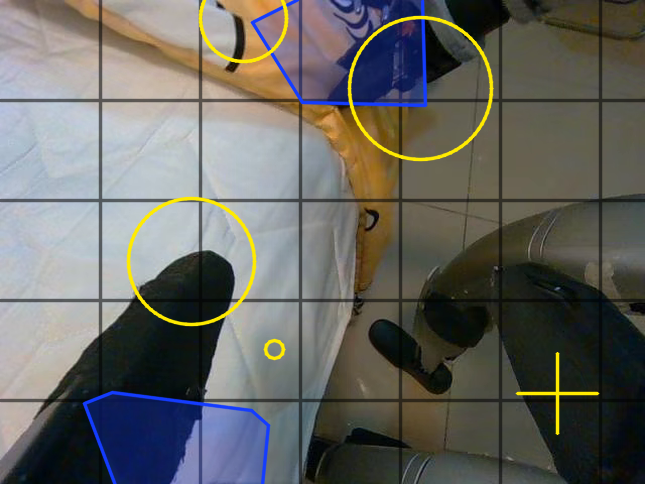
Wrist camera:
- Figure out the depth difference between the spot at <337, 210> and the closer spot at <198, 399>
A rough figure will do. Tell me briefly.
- The spot at <337, 210> is 267mm farther back.
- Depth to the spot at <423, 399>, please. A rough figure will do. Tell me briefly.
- Looks like 806mm.
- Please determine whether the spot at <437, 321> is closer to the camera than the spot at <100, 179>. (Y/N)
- N.
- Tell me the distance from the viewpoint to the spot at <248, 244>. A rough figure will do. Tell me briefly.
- Somewhere near 280mm.
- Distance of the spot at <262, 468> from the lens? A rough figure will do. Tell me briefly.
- Approximately 249mm.
